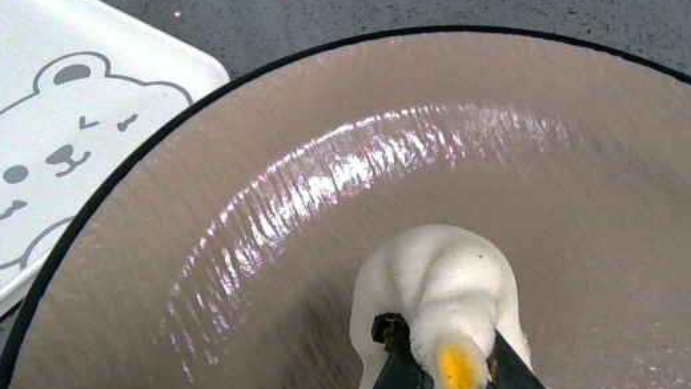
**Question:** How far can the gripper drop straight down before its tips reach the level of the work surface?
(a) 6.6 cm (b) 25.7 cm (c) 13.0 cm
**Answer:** (a)

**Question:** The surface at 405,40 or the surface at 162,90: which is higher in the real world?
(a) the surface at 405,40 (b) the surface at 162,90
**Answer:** (a)

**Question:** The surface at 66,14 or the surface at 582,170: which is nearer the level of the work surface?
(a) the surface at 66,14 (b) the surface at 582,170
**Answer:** (a)

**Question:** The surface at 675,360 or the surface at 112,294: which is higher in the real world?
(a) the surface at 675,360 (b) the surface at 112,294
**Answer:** (b)

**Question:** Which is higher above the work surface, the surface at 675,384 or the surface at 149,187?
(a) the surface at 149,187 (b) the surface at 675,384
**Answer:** (a)

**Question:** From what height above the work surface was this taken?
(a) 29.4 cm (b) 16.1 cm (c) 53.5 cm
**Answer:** (b)

